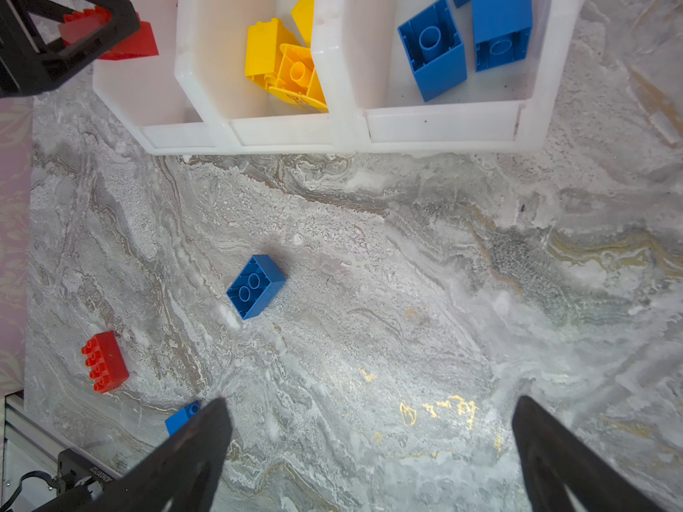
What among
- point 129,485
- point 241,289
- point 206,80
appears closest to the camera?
point 129,485

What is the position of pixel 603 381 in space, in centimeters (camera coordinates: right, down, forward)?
(16.2, 7.2, 16.3)

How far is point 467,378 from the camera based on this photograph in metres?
0.201

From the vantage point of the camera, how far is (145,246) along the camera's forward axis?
0.381 metres

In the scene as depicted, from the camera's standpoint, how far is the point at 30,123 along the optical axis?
1.741ft

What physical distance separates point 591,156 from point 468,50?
0.107 m

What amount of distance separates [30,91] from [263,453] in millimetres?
305

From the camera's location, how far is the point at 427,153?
21.2cm

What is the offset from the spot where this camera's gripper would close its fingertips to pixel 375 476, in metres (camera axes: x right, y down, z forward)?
(0.020, 0.121, 0.143)

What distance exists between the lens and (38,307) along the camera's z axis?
0.517 meters

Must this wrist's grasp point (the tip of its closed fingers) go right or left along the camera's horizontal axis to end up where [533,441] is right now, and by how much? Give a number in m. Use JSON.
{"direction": "right", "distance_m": 0.047}

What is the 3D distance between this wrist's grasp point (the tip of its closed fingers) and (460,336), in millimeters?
134

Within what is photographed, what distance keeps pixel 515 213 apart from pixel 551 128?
0.180 feet

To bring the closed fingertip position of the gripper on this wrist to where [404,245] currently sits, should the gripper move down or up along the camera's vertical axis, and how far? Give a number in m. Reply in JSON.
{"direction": "up", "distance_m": 0.057}

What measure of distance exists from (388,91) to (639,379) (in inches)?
9.60

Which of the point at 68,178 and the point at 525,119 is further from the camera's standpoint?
the point at 68,178

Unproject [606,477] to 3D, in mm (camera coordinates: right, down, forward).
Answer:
(58, 45, 58)

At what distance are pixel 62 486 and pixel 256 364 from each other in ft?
1.348

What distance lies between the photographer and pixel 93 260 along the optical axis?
17.22 inches

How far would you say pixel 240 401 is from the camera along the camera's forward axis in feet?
1.013

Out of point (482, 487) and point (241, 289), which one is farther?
point (241, 289)

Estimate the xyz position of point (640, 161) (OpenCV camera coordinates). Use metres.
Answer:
(0.177, -0.053, 0.152)

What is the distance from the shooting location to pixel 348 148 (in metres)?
0.208

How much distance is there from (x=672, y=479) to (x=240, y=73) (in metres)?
0.391

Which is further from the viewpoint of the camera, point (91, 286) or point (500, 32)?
point (91, 286)

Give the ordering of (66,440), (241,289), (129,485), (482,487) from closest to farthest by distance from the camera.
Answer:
1. (129,485)
2. (482,487)
3. (241,289)
4. (66,440)

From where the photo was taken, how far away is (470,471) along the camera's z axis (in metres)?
0.202
